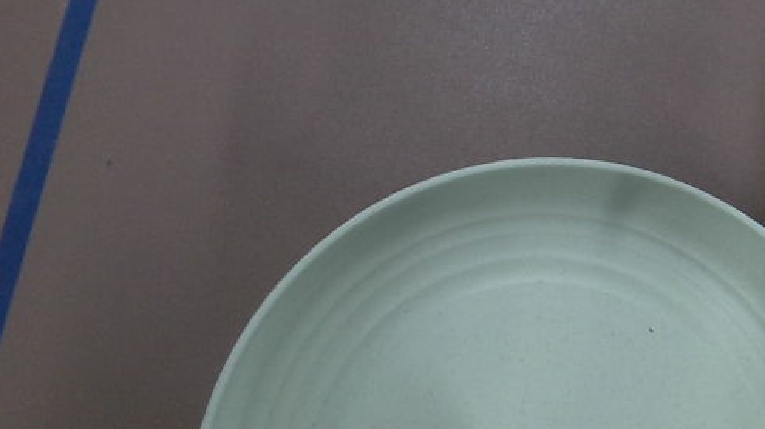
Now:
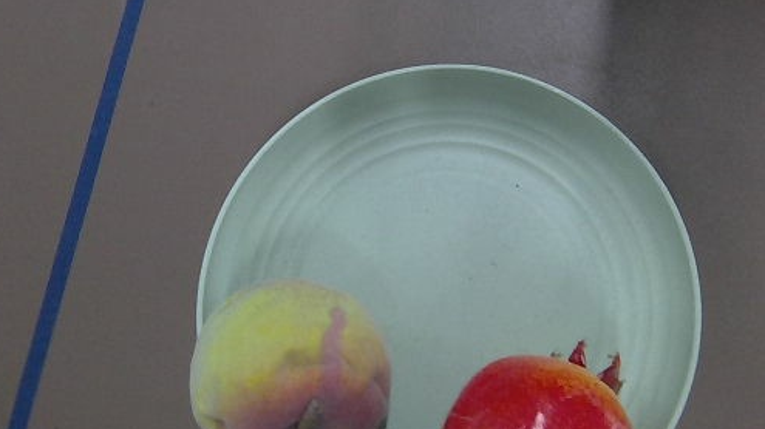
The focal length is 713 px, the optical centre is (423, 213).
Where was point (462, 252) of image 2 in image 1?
[567, 420]
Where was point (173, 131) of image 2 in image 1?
[140, 210]
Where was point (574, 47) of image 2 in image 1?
[730, 125]
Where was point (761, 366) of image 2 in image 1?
out of view
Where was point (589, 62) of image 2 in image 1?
[750, 150]
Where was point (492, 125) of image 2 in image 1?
[619, 240]
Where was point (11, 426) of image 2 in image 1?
out of view
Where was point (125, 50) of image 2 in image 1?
[66, 77]
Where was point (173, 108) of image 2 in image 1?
[141, 174]
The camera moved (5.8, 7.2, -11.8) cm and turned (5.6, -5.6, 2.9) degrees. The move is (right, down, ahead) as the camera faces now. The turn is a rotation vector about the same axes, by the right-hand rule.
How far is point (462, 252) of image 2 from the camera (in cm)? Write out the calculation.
Match in image 1: (567, 420)
Lens distortion: small
Without the rotation = (567, 420) rotated by (-5.6, 5.6, -2.9) degrees = (660, 495)
Parallax in y = 495 - 252 = 243 px
Pixels from centre = 495 - 213 = 282 px
Depth = (focal length * move down - pixels from centre * move ahead) / parallax = (713 * 7.2 - 282 * (-11.8)) / 243 = (5133.6 - (-3327.6)) / 243 = 8461.2 / 243 = 34.8 cm
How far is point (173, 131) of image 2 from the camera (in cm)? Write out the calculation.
Match in image 1: (140, 210)
Lens distortion: small
Without the rotation = (140, 210) rotated by (-5.6, 5.6, -2.9) degrees = (219, 291)
Parallax in y = 291 - 131 = 160 px
Pixels from centre = 291 - 213 = 78 px
Depth = (focal length * move down - pixels from centre * move ahead) / parallax = (713 * 7.2 - 78 * (-11.8)) / 160 = (5133.6 - (-920.4)) / 160 = 6054 / 160 = 37.8 cm
